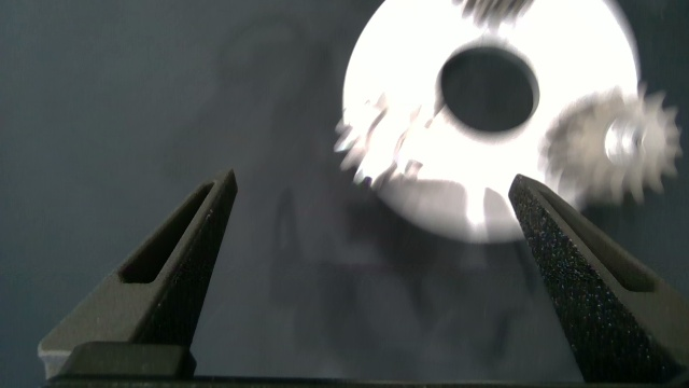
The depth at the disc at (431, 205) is 179 millimetres.
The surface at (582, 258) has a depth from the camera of 85 millimetres.
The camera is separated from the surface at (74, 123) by 203 millimetres.
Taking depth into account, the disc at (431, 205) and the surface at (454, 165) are 23 millimetres apart.
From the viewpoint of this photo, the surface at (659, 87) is 171 millimetres away.
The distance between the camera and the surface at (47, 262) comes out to 204 millimetres.
